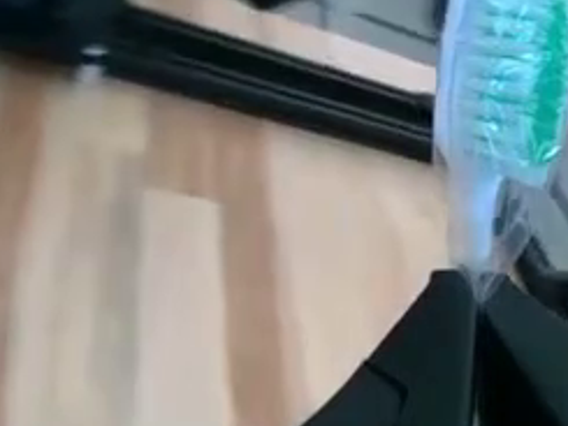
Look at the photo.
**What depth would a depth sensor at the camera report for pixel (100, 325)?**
37.0 cm

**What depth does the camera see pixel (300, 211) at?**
49.3 cm

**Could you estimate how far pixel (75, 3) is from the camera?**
50.5 cm

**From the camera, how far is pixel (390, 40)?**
301.0 cm

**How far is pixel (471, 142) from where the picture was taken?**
10.2 cm

